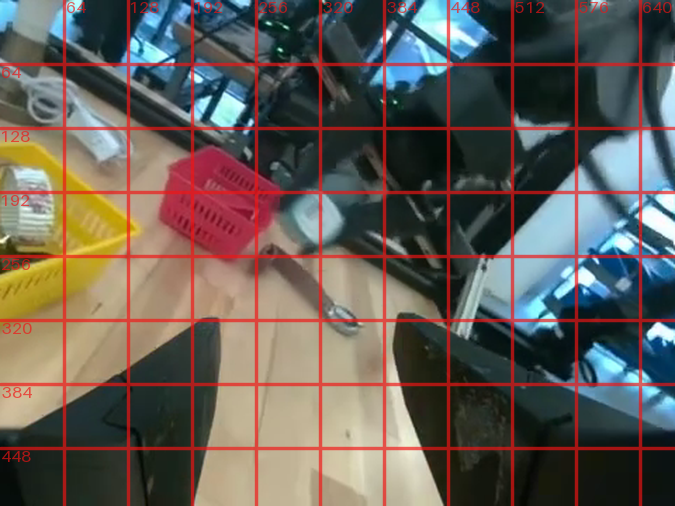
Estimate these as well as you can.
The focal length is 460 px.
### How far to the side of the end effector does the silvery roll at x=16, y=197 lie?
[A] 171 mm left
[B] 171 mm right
[A]

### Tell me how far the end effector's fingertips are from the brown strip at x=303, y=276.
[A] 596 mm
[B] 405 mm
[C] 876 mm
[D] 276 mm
[B]

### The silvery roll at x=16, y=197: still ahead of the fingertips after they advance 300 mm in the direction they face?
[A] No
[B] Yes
[A]

